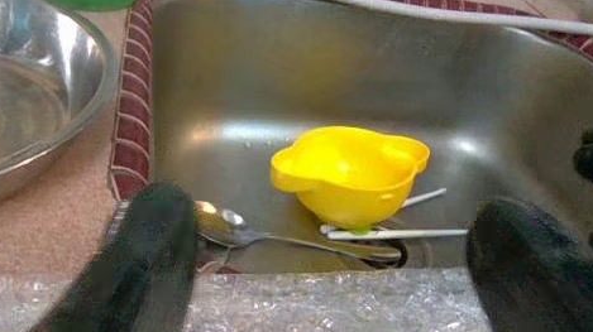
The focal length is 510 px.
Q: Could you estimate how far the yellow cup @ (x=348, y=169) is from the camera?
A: 44.8 centimeters
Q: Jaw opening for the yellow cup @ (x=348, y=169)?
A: 11.6 centimeters
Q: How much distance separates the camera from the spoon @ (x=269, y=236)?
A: 40.6 centimeters
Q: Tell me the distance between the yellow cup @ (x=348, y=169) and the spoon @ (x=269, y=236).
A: 9.7 centimeters
